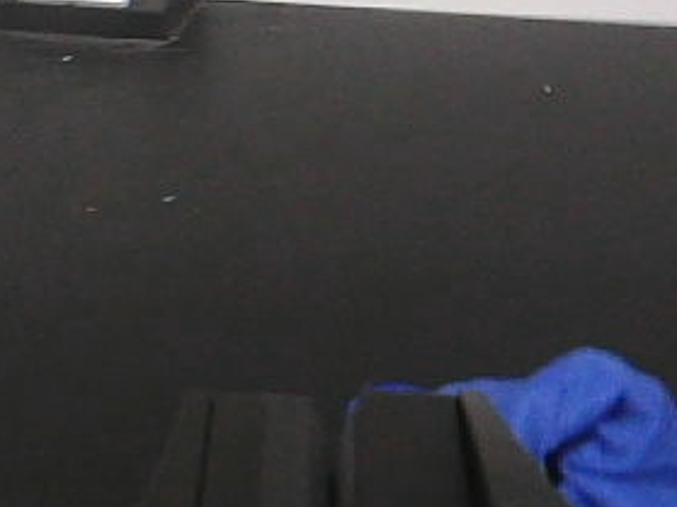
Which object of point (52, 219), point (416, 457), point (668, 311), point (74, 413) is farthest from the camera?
point (52, 219)

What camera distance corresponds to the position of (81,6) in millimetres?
875

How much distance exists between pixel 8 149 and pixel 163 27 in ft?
0.61

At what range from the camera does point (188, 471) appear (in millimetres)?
104

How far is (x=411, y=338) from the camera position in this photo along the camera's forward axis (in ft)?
1.89

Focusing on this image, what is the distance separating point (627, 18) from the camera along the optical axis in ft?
2.95

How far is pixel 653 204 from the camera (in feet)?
2.23

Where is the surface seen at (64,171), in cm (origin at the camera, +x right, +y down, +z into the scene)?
(-16.5, -5.0, 71.8)

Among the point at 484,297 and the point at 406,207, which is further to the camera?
the point at 406,207

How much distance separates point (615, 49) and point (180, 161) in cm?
33.3

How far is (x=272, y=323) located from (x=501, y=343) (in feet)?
0.36

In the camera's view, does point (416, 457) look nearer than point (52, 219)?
Yes

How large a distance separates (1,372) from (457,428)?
18.88 inches

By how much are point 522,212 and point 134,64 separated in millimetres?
322

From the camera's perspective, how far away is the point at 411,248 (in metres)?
0.64

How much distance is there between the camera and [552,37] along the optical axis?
87.0 centimetres

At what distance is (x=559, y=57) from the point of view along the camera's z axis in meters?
0.84

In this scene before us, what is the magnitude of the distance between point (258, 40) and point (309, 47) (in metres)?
0.04

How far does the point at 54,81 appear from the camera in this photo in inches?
32.42

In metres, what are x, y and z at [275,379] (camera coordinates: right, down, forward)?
(-0.029, 0.057, 0.552)

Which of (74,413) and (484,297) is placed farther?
(484,297)

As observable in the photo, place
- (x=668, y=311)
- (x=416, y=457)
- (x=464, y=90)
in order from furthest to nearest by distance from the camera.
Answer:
1. (x=464, y=90)
2. (x=668, y=311)
3. (x=416, y=457)

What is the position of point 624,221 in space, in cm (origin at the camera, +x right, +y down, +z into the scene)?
(15.7, -1.8, 66.2)
